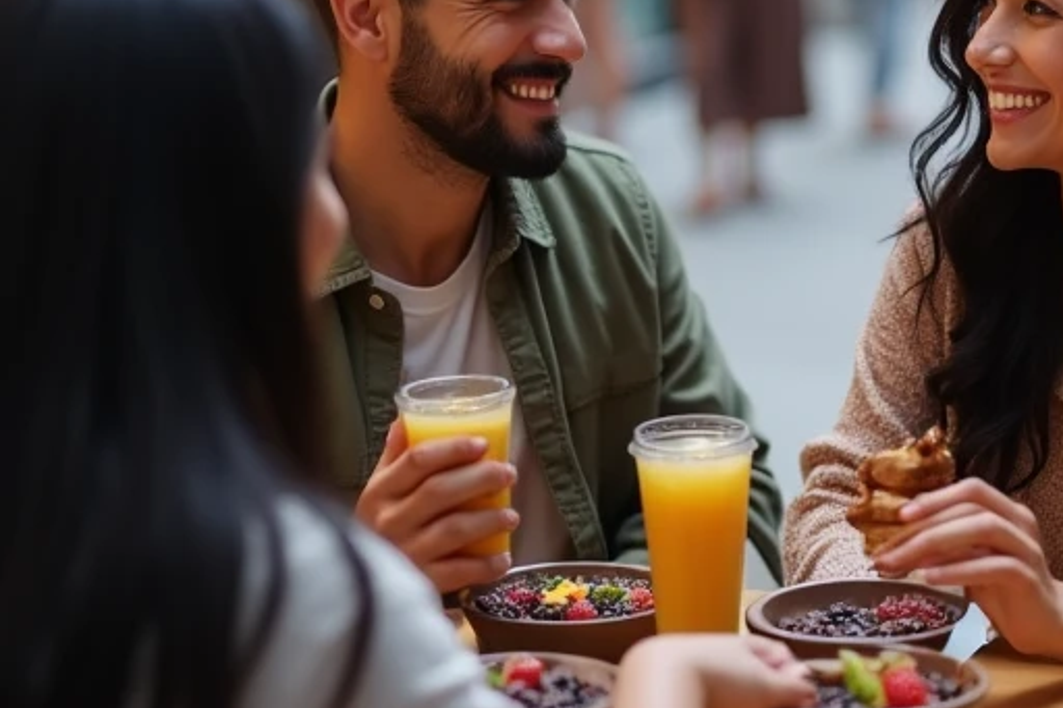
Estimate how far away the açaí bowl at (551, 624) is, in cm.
245.5
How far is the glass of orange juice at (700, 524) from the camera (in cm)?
252.1
